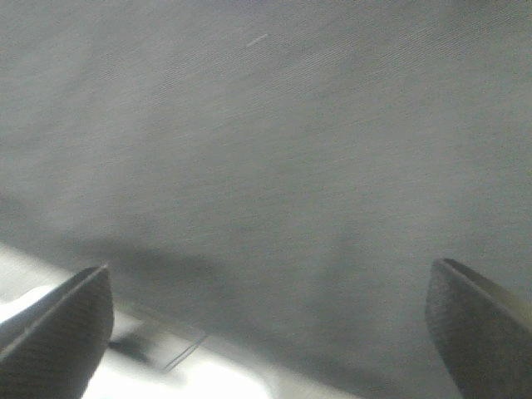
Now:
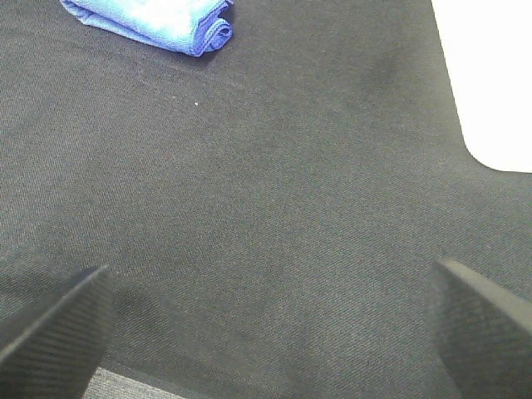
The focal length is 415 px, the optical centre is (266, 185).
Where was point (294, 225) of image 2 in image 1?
[369, 185]
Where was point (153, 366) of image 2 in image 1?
[223, 331]
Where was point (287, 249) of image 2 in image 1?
[360, 213]
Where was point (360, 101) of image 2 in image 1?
[457, 20]
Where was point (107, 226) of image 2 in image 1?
[168, 185]
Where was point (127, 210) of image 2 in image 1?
[186, 168]
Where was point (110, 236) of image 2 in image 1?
[171, 196]
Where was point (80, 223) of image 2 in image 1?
[140, 182]
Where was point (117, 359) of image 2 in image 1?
[189, 322]
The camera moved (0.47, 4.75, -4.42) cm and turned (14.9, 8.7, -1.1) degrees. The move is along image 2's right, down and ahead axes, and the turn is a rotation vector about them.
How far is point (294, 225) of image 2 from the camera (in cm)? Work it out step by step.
Same point in image 1: (369, 185)
Lens distortion: small
Corrected for the turn = (369, 185) rotated by (-14.9, -8.7, 1.1) degrees = (305, 296)
Parallax in y = 296 - 225 = 71 px
Pixels from centre = 296 - 185 = 111 px
Depth = (focal length × move down - pixels from centre × move ahead) / parallax = (415 × 4.75 - 111 × (-4.42)) / 71 = (1971.25 - (-490.62)) / 71 = 2461.87 / 71 = 34.7 cm
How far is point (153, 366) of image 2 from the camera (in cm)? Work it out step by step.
Same point in image 1: (223, 331)
Lens distortion: small
Corrected for the turn = (223, 331) rotated by (-14.9, -8.7, 1.1) degrees = (142, 474)
Parallax in y = 474 - 366 = 108 px
Pixels from centre = 474 - 185 = 289 px
Depth = (focal length × move down - pixels from centre × move ahead) / parallax = (415 × 4.75 - 289 × (-4.42)) / 108 = (1971.25 - (-1277.38)) / 108 = 3248.63 / 108 = 30.1 cm
